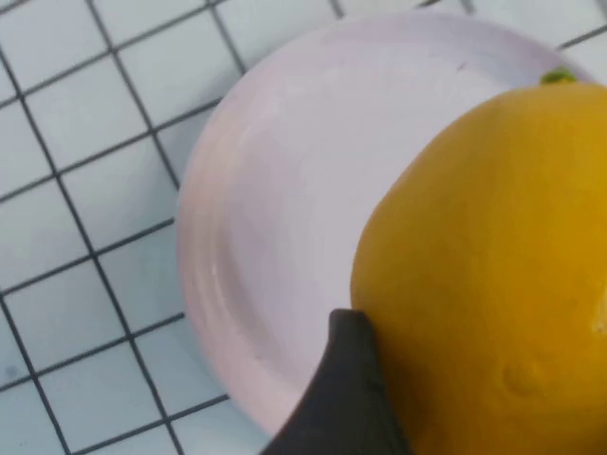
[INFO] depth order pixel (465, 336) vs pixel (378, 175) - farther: pixel (378, 175)
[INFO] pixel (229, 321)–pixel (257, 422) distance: 1.6 in
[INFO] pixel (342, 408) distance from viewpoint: 3.0 in
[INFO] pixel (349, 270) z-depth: 9.4 in
